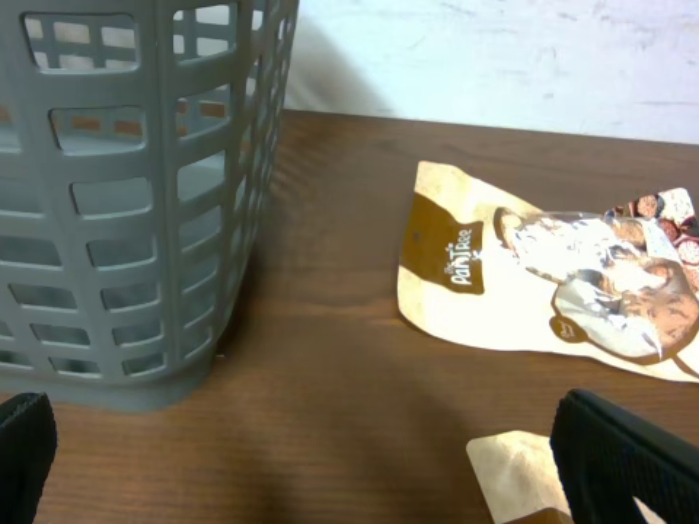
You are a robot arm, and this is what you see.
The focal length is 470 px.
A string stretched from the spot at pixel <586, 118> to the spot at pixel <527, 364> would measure 42.8 cm.
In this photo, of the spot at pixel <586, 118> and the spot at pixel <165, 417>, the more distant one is the spot at pixel <586, 118>.
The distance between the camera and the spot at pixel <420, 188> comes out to 36.5 cm.
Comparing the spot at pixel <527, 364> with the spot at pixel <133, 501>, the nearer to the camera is the spot at pixel <133, 501>.
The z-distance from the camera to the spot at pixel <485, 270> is 34.7 cm.
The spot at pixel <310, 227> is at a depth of 38.7 cm.
